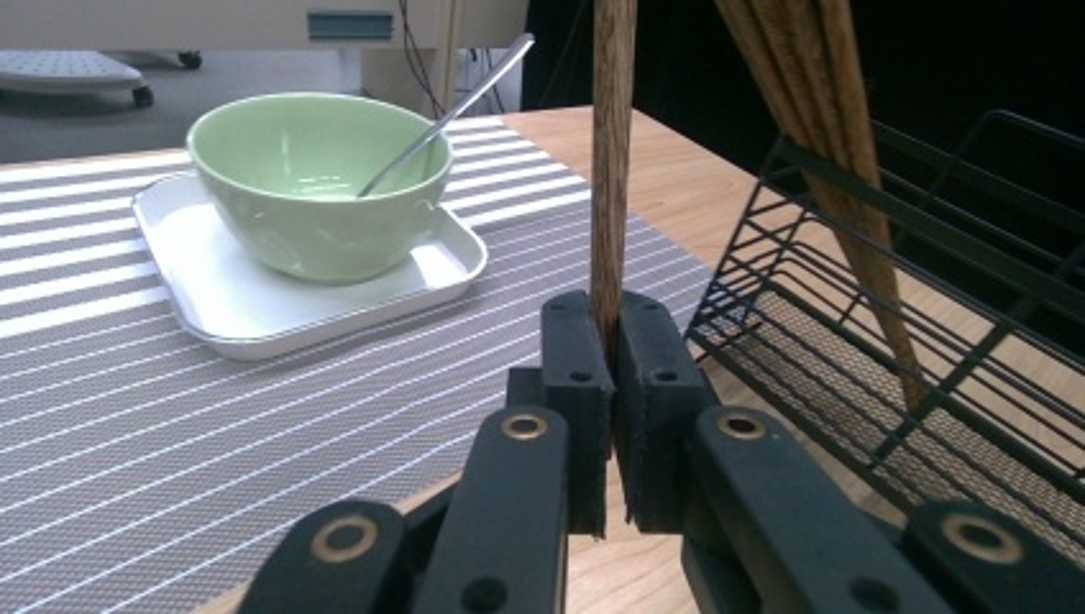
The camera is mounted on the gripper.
Planning a pinch grasp: is the bowl near <287, 149> narrower than the 6 centimetres finger gap?
A. Yes
B. No
Answer:
B
distance camera the grey striped placemat near <175, 448>
A. 21 centimetres
B. 11 centimetres
Answer:
A
How far away does the bowl near <287, 149> sit from the point where this was shot?
A. 17 centimetres
B. 31 centimetres
C. 10 centimetres
Answer:
B
Give an estimate of the distance between the bowl near <287, 149> and the grey striped placemat near <175, 448>.
A. 3 centimetres
B. 18 centimetres
C. 9 centimetres
D. 5 centimetres
Answer:
B
